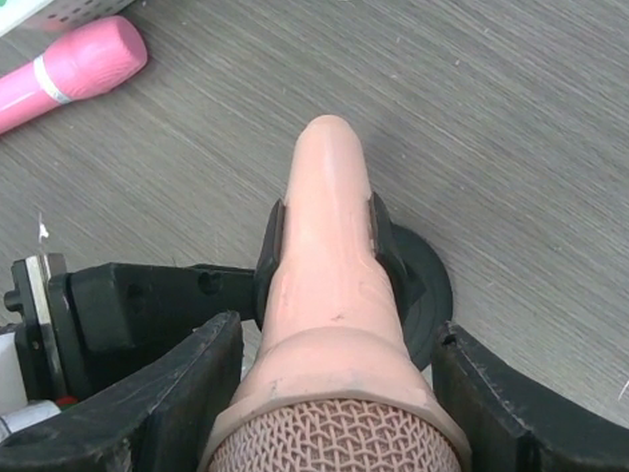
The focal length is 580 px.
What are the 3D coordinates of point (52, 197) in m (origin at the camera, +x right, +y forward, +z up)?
(-0.200, 0.455, 0.029)

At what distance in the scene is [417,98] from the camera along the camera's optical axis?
385 mm

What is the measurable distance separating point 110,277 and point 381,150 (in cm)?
26.8

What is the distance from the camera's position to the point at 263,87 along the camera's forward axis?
412 millimetres

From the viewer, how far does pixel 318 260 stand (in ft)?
0.520

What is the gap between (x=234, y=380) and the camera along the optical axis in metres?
0.138

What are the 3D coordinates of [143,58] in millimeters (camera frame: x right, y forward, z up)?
(-118, 415, 124)

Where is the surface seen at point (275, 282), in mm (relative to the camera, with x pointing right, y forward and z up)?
(-10, 159, -13)

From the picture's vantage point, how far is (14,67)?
18.28 inches

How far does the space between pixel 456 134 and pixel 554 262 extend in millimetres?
105

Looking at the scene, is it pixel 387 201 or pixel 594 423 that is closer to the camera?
pixel 594 423

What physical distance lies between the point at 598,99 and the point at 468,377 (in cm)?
31.5

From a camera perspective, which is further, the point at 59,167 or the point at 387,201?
the point at 59,167

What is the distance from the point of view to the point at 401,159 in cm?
38.7

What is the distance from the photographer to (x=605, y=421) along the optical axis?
0.076 metres

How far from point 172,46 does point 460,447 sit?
1.300 feet

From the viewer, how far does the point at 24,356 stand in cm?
14.9

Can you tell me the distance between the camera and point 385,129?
1.280 feet

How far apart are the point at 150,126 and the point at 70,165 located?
0.072m

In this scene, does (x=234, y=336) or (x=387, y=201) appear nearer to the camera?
(x=234, y=336)

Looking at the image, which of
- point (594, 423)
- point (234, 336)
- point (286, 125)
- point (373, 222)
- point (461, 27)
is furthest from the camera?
point (286, 125)

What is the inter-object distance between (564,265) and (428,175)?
0.345ft

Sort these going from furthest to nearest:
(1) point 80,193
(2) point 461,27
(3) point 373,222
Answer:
(1) point 80,193
(2) point 461,27
(3) point 373,222
